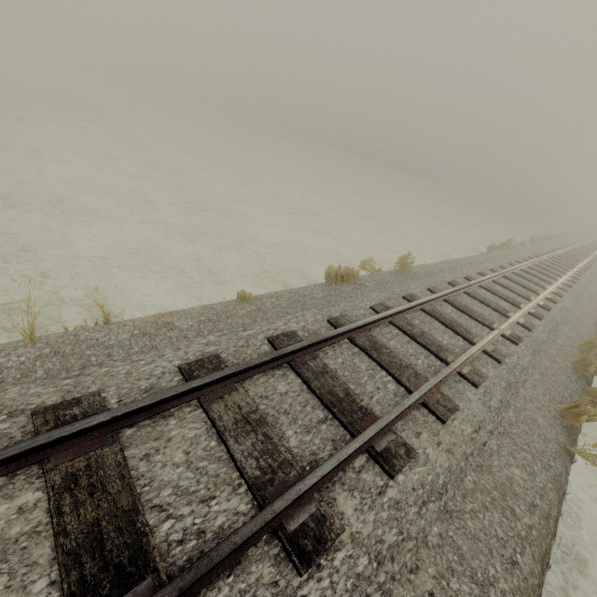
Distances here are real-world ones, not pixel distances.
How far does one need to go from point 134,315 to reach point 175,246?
140 inches

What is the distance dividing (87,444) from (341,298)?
5.27 metres

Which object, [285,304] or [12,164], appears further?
[12,164]

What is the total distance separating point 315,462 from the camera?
328cm

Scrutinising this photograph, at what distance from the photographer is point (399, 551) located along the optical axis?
2857 millimetres

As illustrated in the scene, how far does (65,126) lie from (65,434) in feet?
65.7

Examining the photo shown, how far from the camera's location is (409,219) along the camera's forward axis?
2320 cm

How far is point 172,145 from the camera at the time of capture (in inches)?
788

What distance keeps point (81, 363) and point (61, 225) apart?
21.8ft

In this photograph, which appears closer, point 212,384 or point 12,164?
point 212,384

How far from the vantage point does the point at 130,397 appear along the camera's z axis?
3301 mm

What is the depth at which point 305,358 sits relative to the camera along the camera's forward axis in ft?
14.9

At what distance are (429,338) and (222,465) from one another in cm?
473

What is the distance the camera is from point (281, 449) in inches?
127

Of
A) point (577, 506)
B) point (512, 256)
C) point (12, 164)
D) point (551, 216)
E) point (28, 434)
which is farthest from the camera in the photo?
point (551, 216)

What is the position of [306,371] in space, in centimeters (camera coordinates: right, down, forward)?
(11, 106, 432)

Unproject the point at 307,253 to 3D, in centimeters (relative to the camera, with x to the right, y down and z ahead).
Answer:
(35, -177, 1170)

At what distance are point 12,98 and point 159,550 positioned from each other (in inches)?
1012

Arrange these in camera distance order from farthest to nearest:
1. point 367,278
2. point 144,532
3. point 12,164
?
point 12,164
point 367,278
point 144,532

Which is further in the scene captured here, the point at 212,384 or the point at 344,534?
the point at 212,384

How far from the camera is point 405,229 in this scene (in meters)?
19.9

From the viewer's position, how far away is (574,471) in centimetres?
565

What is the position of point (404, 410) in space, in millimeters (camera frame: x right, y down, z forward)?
(1423, 1511, 4012)
